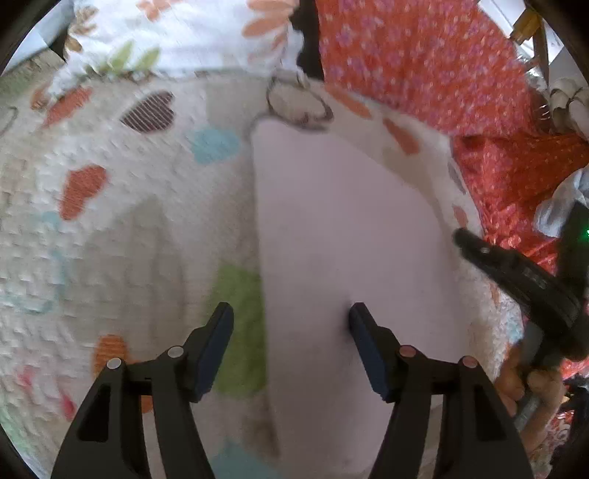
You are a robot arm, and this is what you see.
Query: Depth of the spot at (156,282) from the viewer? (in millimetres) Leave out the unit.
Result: 135
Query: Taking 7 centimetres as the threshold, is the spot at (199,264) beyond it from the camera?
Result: yes
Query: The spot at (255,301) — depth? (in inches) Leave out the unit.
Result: 6.0
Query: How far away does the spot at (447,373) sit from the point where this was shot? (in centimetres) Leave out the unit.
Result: 6.2
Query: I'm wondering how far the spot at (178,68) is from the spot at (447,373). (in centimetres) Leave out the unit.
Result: 39.2
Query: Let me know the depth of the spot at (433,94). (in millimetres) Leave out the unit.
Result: 358
